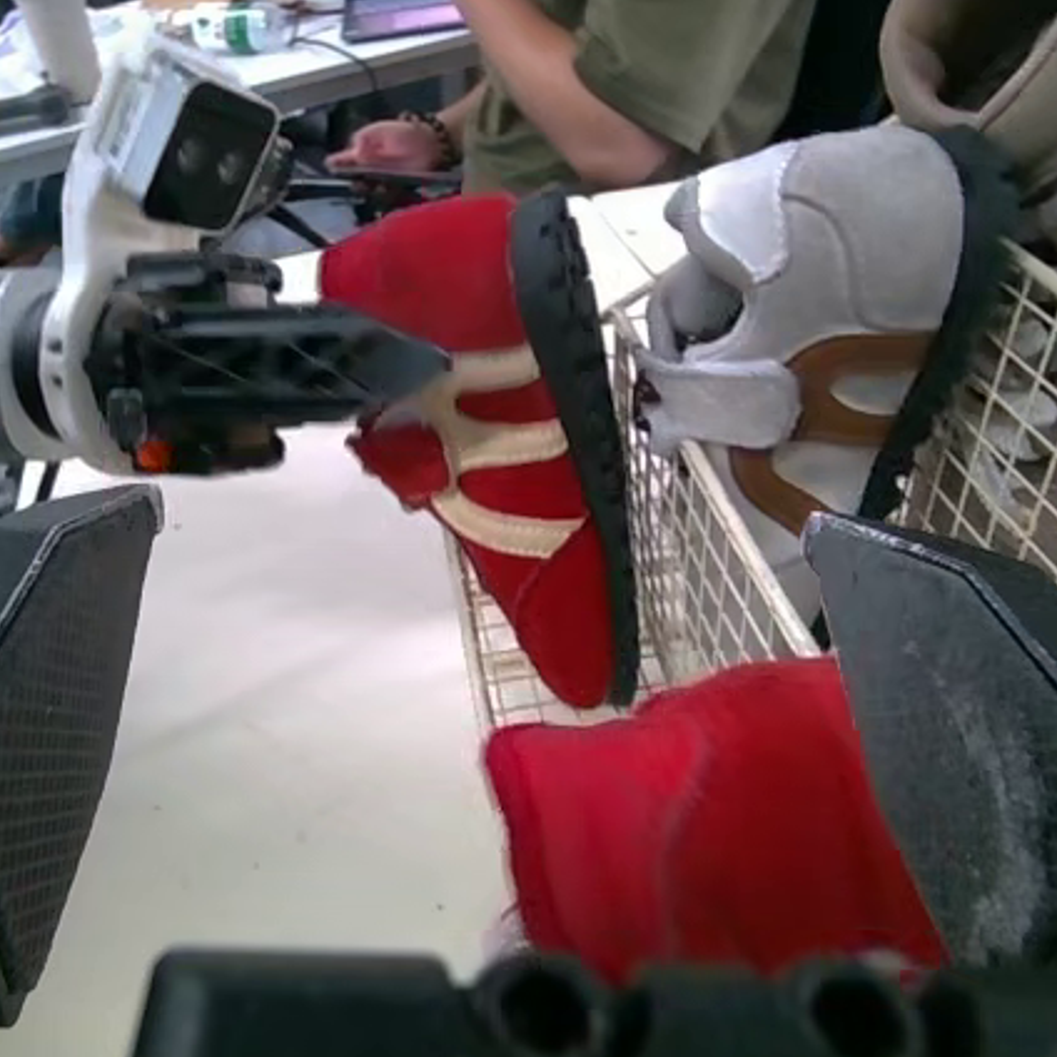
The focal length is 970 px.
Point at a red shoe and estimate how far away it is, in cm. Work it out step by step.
Location: (507, 447)
Edges: (439, 202), (529, 657)
Size in the image = √((529 − 439)² + (657 − 202)²) = 464 px
True size ≈ 13.7 cm
Distance = focal length × true size ÷ size in the image = 970 × 13.7 ÷ 464 = 28.6 cm
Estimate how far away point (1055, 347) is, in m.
0.24
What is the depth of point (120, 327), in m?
0.27
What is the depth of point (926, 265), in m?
0.22
